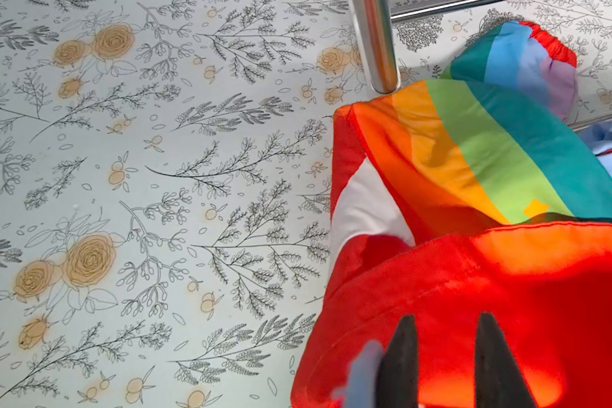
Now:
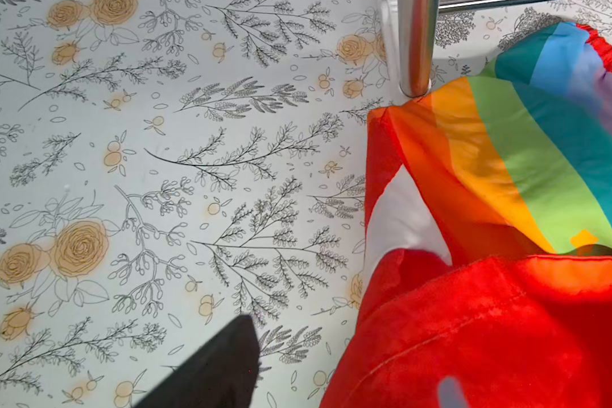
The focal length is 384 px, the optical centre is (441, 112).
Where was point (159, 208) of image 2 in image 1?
[161, 218]
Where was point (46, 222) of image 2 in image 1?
[58, 239]
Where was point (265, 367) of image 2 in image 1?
[264, 355]
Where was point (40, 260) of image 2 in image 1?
[53, 274]
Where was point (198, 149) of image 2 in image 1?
[194, 162]
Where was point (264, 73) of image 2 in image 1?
[251, 88]
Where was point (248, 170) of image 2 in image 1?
[241, 177]
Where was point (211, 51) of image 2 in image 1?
[202, 74]
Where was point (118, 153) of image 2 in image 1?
[121, 172]
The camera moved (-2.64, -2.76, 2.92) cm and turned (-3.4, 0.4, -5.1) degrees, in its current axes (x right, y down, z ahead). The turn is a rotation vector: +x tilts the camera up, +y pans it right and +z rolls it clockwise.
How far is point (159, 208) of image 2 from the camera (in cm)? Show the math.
In image 1: (161, 218)
Lens distortion: small, but non-square pixels can throw off triangulation
Depth ≈ 30.9 cm
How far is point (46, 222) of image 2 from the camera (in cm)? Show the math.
In image 1: (58, 239)
Lens distortion: small, but non-square pixels can throw off triangulation
Depth ≈ 29.8 cm
